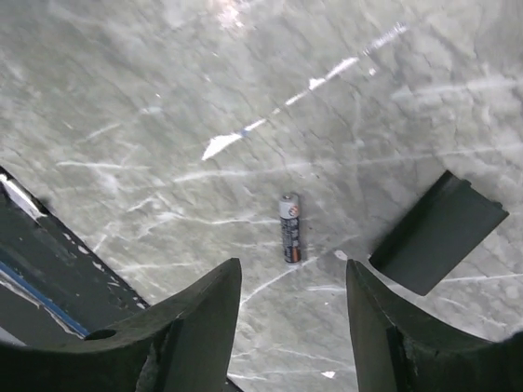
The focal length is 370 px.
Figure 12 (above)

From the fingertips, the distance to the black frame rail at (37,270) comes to 19.2 centimetres.
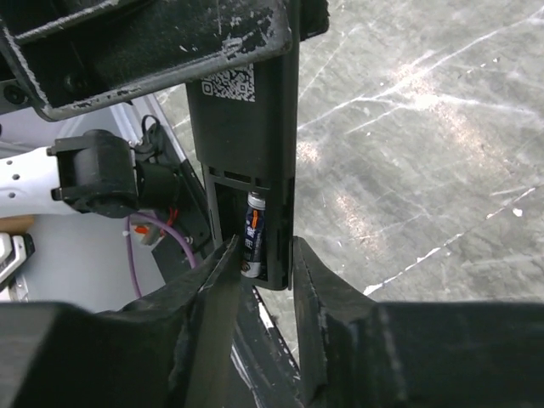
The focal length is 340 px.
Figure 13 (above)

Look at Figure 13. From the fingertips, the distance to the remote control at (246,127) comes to 6.1 centimetres.
